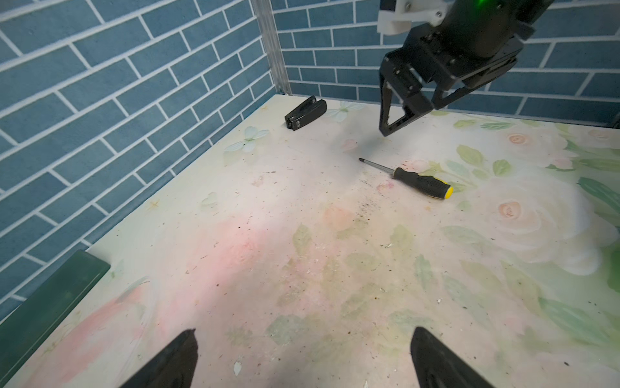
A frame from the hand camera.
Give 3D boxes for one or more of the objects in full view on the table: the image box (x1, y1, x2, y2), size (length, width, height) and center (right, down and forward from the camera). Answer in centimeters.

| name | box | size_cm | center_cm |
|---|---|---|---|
| black and yellow screwdriver | [359, 158, 454, 199] | [12.8, 2.8, 2.0] | [14.4, -1.9, 34.0] |

